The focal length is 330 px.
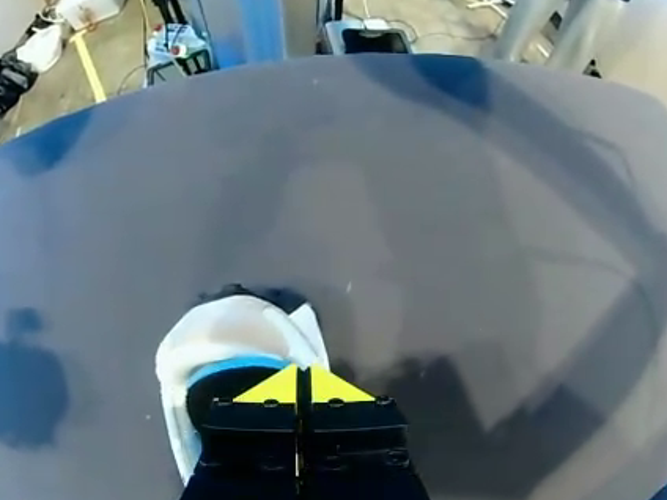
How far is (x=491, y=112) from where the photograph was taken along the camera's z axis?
11.48 inches

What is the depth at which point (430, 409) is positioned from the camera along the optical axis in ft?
0.72

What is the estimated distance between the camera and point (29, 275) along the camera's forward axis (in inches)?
8.48

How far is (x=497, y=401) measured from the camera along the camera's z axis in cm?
22.3

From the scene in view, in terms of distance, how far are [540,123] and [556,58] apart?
1282 millimetres

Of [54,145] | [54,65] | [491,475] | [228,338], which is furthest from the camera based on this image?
[54,65]

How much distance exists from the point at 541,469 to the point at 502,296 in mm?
173

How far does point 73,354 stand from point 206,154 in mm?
209

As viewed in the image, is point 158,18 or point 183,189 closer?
point 183,189

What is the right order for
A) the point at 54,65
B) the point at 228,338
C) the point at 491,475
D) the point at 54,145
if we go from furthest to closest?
the point at 54,65, the point at 54,145, the point at 491,475, the point at 228,338

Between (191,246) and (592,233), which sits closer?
(191,246)

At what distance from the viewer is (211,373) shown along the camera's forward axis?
4.04 inches

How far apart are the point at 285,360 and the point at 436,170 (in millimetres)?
216

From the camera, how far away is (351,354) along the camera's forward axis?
226 mm

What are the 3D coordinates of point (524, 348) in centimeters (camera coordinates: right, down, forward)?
(15.9, 8.2, 23.5)

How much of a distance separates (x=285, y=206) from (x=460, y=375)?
0.609ft

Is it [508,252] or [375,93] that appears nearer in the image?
[508,252]

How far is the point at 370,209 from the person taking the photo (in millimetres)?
254

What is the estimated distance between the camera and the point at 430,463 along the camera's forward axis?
20.8cm

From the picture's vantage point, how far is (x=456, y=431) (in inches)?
8.47

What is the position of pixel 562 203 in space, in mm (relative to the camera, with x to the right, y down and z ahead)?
(229, -43, 272)

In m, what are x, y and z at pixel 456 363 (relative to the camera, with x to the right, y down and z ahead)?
(0.094, 0.086, 0.229)

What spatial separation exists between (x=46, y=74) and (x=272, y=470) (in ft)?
7.39
